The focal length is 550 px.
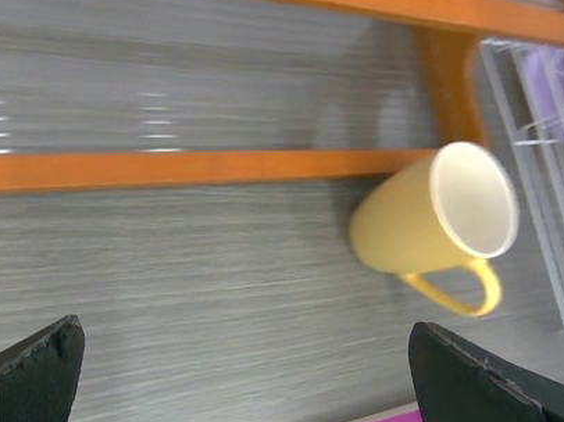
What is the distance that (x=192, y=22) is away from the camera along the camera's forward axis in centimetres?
41.2

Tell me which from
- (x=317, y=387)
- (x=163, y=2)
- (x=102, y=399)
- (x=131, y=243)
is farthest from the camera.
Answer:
(x=163, y=2)

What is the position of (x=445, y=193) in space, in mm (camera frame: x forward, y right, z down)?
(417, 122, -12)

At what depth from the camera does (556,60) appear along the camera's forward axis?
595 mm

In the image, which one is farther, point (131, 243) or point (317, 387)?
point (317, 387)

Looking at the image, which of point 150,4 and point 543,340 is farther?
point 543,340

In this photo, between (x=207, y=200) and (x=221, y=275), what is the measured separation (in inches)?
2.08

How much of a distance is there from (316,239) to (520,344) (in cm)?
23.8

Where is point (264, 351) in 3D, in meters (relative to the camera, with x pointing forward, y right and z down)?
(0.365, -0.012, 0.096)

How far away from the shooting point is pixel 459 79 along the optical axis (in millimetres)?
510

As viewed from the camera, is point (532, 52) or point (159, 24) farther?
point (532, 52)

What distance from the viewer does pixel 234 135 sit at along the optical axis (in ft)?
1.32

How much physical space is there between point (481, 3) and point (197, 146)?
0.20 metres

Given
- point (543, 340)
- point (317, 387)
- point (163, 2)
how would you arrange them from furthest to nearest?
point (543, 340)
point (163, 2)
point (317, 387)

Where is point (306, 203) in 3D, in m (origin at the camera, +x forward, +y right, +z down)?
(0.421, 0.018, -0.005)

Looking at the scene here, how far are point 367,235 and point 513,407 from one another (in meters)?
0.32

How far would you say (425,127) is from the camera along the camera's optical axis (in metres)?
0.51

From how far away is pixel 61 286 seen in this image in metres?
0.31

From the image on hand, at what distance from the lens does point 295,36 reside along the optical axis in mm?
462

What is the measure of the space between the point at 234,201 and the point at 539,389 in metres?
0.31

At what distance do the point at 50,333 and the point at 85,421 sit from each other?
20.3cm

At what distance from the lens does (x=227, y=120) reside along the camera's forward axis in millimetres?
402

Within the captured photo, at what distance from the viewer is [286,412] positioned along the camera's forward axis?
36.1 cm
